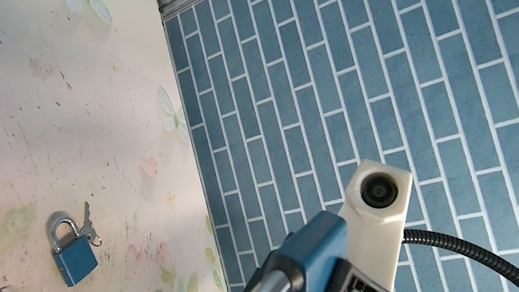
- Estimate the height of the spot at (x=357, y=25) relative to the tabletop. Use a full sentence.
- Measured up from the tabletop, the spot at (x=357, y=25) is at 35.1 cm.
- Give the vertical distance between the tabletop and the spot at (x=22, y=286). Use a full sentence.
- The spot at (x=22, y=286) is 0.0 cm above the tabletop.
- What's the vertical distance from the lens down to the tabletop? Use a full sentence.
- The camera is 29.6 cm above the tabletop.
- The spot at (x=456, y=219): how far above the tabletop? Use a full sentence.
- Relative to the tabletop, the height of the spot at (x=456, y=219) is 42.0 cm.
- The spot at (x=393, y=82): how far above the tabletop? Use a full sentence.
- Measured up from the tabletop, the spot at (x=393, y=82) is at 38.2 cm.
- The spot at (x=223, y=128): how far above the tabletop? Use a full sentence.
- Measured up from the tabletop, the spot at (x=223, y=128) is at 4.6 cm.
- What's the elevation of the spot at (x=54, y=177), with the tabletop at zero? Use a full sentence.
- Measured up from the tabletop, the spot at (x=54, y=177) is at 0.0 cm.
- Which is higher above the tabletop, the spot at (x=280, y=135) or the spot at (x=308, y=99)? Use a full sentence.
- Of the spot at (x=280, y=135) and the spot at (x=308, y=99), the spot at (x=308, y=99) is higher.
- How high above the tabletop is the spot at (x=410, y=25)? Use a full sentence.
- Measured up from the tabletop, the spot at (x=410, y=25) is at 43.1 cm.
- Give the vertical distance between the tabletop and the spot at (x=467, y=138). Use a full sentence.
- The spot at (x=467, y=138) is 46.5 cm above the tabletop.
